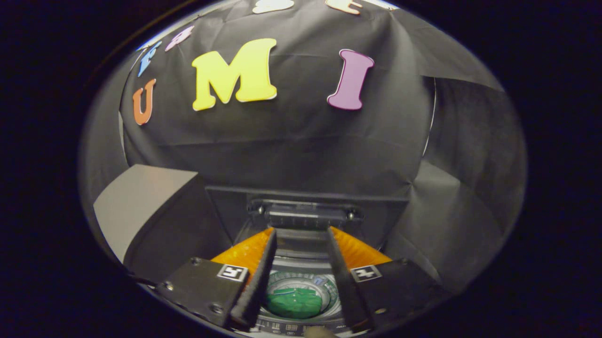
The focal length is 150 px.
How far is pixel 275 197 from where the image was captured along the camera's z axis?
21.5cm

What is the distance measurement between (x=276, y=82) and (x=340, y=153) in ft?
1.32

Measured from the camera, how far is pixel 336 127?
550 mm

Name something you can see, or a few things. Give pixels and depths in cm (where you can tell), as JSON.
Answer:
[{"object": "green garment", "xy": [294, 302]}, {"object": "small toy washing machine", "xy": [301, 267]}, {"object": "grey box", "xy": [141, 206]}, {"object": "hinge-like bar", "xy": [305, 217], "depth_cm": 20.4}]

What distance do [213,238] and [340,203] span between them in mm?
334

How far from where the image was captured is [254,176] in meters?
0.65

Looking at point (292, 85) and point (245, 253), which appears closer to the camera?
point (245, 253)

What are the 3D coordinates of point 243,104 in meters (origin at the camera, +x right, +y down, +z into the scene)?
(-0.229, -0.286, 0.479)

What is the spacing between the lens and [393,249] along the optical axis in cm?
56.3

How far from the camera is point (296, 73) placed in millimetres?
423

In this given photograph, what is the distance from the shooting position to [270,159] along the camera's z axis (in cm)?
61.3

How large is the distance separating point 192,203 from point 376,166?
661 millimetres

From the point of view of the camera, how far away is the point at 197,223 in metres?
0.25

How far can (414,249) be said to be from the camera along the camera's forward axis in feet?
1.42

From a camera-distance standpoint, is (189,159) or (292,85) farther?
(189,159)

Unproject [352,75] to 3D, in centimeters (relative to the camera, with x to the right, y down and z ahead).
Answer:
(17.1, -40.0, 42.1)

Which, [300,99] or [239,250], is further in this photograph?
[300,99]

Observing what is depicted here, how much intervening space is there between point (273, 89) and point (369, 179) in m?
0.58
